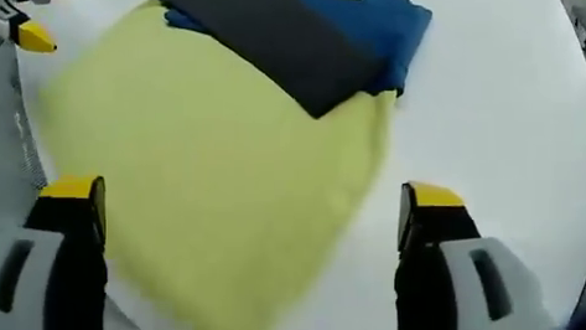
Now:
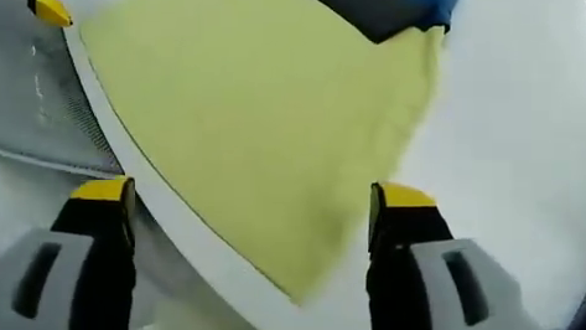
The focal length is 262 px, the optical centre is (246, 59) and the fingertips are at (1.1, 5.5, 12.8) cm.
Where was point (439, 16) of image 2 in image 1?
[392, 76]
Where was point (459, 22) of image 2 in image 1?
[417, 76]
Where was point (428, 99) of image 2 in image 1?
[372, 180]
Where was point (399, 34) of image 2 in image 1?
[344, 102]
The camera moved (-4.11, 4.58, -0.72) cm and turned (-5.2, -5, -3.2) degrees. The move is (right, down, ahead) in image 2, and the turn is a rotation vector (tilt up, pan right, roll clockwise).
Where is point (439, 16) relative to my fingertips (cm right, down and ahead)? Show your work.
In image 1: (392, 76)
Lens distortion: too large to triangulate
Depth ≈ 20.4 cm
Right of the camera ≈ 18.9 cm
Down from the camera ≈ -4.2 cm
Offset = (right, down, depth) - fingertips = (18.9, -4.2, 20.4) - (1.1, 5.5, 12.8) = (17.8, -9.7, 7.6) cm
Is that point where the fingertips would close? no
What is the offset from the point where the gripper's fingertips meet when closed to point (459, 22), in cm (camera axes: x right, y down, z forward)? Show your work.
In image 1: (417, 76)
Lens distortion: too large to triangulate
Depth ≈ 20.5 cm
Right of the camera ≈ 22.1 cm
Down from the camera ≈ -3.9 cm
Offset = (right, down, depth) - fingertips = (22.1, -3.9, 20.5) - (1.1, 5.5, 12.8) = (21.0, -9.4, 7.7) cm
Is that point where the fingertips would close? no
